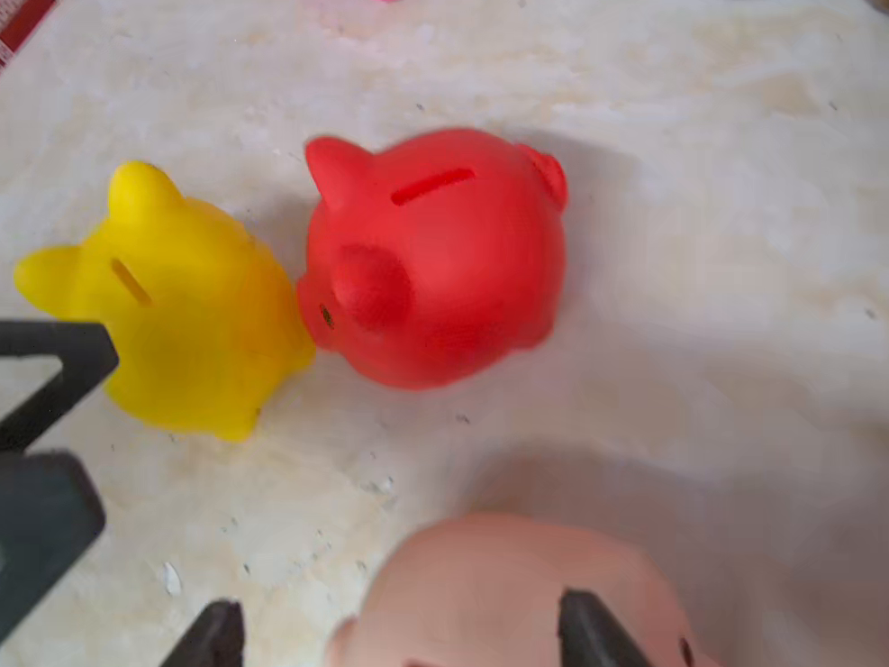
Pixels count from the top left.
Tell me the width of the red piggy bank at <432, 249> in the real world. Report lengths in inches. Tell me briefly. Answer: Best guess: 4.2 inches.
